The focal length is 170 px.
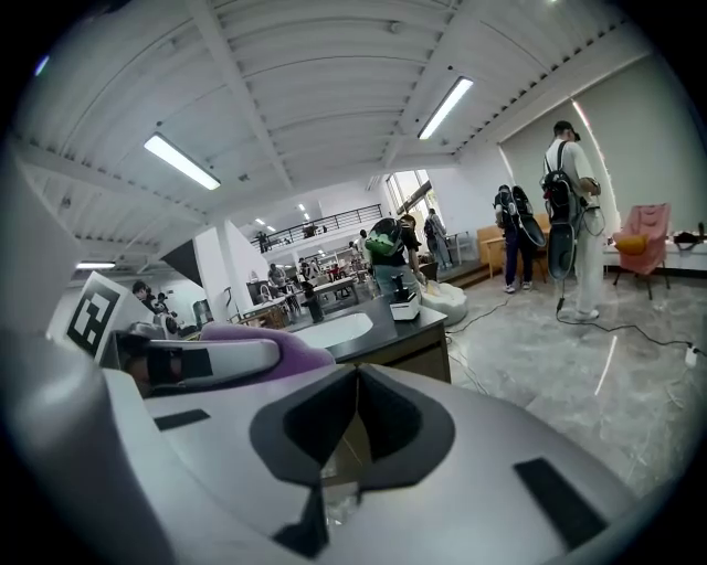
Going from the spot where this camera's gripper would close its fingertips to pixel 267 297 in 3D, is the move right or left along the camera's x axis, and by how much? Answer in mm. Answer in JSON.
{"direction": "left", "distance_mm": 1710}

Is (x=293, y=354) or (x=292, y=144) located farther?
(x=292, y=144)

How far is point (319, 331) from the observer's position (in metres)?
0.722

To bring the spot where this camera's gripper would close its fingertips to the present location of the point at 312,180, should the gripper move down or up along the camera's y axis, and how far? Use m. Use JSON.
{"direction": "up", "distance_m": 2.042}

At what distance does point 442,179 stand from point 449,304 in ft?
12.912

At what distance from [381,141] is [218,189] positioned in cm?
295.2

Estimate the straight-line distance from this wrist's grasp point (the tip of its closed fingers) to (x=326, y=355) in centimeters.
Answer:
5.5

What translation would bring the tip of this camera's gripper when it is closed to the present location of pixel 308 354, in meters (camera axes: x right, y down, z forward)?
(-0.038, 0.013, 0.037)

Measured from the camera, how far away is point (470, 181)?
315.2 centimetres

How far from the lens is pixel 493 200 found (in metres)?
2.818

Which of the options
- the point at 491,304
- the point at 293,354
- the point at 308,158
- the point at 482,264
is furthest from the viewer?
the point at 482,264

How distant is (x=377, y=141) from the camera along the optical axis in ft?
7.907

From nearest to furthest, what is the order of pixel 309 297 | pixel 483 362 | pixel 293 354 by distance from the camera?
pixel 293 354 < pixel 309 297 < pixel 483 362

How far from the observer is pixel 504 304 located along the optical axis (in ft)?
5.716

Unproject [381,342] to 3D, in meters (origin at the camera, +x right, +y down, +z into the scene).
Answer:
(0.062, 0.153, 0.414)

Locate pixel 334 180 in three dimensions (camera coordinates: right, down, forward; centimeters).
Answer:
(-45.6, -201.1, 294.6)

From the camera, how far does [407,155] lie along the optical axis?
119.23 inches

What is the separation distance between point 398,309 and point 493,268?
11.386 ft

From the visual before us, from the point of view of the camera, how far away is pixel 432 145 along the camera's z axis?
2.771m

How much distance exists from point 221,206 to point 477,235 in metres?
5.467

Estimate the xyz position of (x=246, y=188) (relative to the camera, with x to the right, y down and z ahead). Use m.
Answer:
(-2.025, -1.747, 2.492)

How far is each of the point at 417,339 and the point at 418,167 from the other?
13.223 feet

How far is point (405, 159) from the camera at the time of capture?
3067 millimetres

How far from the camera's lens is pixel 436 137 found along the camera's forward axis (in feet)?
8.174

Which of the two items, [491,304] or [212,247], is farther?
[212,247]

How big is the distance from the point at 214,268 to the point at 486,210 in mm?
6337

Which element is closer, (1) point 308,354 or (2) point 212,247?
(1) point 308,354
